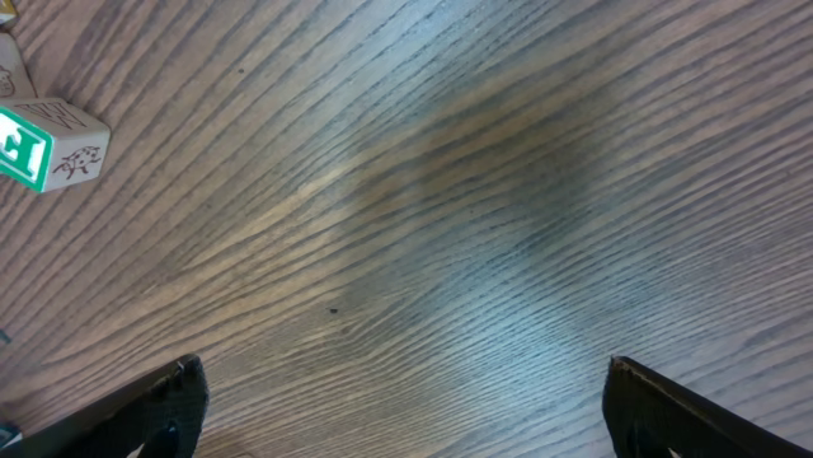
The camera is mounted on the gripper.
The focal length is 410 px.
(1) The green-faced block located at (47, 145) — how much sideways and how much up or down to line up (centimetres)? Reply in plain English.
Solution: Move 15.1cm to the left and 3.1cm up.
(2) the depth at the green-faced block located at (47, 145) (centimetres)? Reply in plain English.
Solution: Around 17.3cm.
